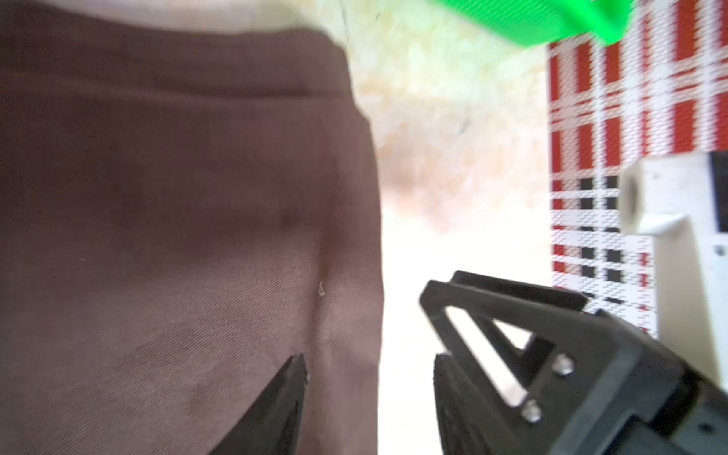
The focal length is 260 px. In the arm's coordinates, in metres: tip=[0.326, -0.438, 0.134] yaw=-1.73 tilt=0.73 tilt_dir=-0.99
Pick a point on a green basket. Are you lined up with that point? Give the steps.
Green basket: pixel (532, 22)
Spot straight below the gripper: (283, 296)
Gap right in the picture ≈ 0.251 m
Gap up in the picture ≈ 0.254 m
Picture right, in the arm's axes = (cos(yaw), sin(yaw)) = (cos(-1.73), sin(-1.73)) = (-0.159, -0.987)
Picture up, in the arm's axes = (-sin(yaw), cos(yaw)) = (0.987, -0.159)
Move = gap right · picture right + gap up · picture up = 0.251 · (-0.159, -0.987) + 0.254 · (0.987, -0.159) = (0.211, -0.288) m
Goal = tip + move = (0.326, -0.438) + (0.211, -0.288) = (0.537, -0.726) m
Distance to move = √(0.211² + (-0.288)²) = 0.357 m
Lined up (within 0.02 m)? 0.357 ≥ 0.02, so no
